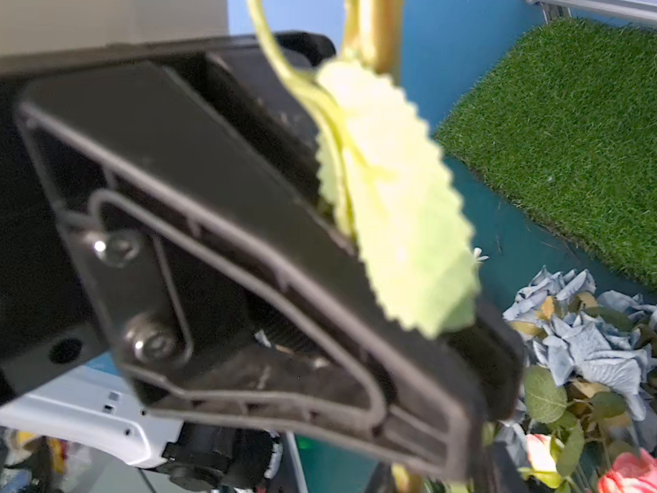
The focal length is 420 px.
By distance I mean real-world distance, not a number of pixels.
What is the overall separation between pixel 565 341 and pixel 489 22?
0.62 meters

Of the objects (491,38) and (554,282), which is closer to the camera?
(554,282)

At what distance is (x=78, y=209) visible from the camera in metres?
0.09

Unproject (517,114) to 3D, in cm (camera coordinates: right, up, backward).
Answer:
(30.7, 19.9, -62.1)

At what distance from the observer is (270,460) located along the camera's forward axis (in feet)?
1.81

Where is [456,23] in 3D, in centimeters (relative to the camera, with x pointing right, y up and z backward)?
(22.2, 35.7, -68.0)

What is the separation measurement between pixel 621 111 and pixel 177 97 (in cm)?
61.2

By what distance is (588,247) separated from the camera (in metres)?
0.43

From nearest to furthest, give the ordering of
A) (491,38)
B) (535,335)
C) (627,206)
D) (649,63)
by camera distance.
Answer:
(535,335) < (627,206) < (649,63) < (491,38)

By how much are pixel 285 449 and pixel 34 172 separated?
20.89 inches

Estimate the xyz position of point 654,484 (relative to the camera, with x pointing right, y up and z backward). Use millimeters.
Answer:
(194, -134, -212)

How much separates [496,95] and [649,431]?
0.56m

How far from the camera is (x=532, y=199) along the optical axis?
0.51 meters

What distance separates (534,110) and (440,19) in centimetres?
21.4

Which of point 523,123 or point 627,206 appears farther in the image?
point 523,123

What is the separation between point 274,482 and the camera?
542mm

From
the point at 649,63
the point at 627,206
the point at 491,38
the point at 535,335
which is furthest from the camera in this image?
the point at 491,38

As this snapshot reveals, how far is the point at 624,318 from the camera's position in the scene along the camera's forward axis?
0.31 m

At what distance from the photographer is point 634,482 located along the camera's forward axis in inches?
8.55

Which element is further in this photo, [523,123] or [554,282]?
[523,123]

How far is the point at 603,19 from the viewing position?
24.15 inches

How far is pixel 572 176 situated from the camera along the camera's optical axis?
491mm

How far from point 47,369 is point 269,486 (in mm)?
502
